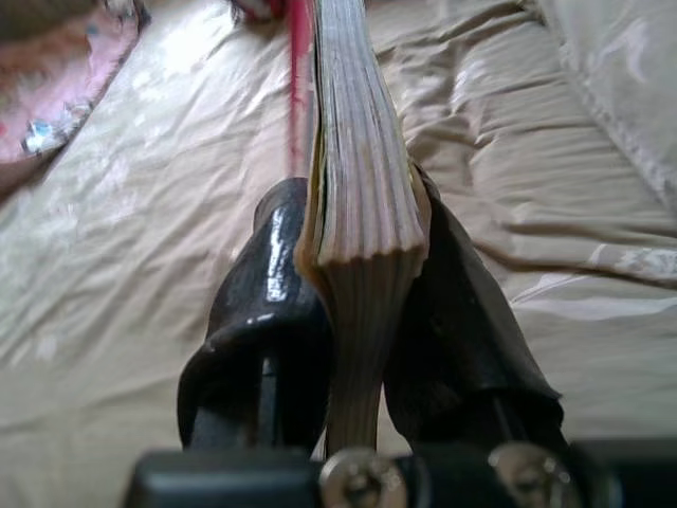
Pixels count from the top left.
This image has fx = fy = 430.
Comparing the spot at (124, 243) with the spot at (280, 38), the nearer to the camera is the spot at (124, 243).
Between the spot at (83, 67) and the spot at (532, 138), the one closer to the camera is the spot at (532, 138).
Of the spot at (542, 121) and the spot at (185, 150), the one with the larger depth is the spot at (185, 150).
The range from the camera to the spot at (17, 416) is 0.427 m.
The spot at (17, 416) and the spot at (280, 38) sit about 0.696 m from each other.
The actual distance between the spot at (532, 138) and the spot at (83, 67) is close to 1.062 m.
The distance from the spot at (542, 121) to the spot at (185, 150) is 0.499 m.
